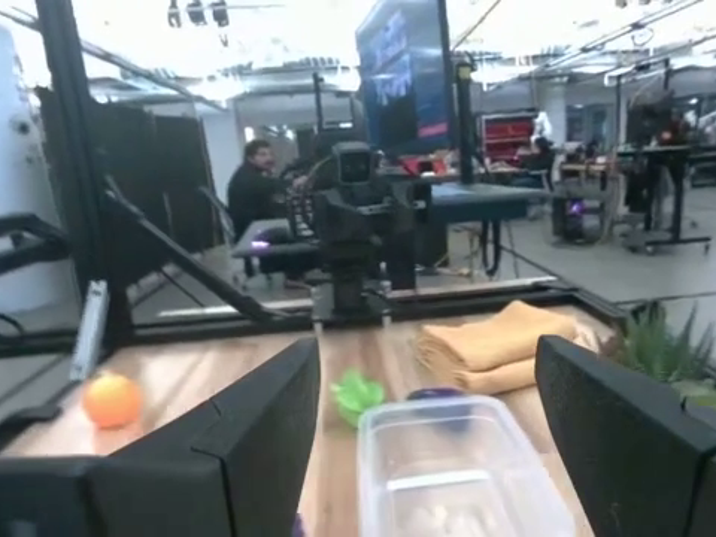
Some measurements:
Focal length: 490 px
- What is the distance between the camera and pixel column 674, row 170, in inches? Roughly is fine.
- Approximately 164 in.
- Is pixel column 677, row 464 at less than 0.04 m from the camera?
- Nope
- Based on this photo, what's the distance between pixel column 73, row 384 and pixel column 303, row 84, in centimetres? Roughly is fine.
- 443 cm or so.
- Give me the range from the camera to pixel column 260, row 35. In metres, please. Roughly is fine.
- Roughly 4.51 m.
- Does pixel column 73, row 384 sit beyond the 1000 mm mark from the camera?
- Nope
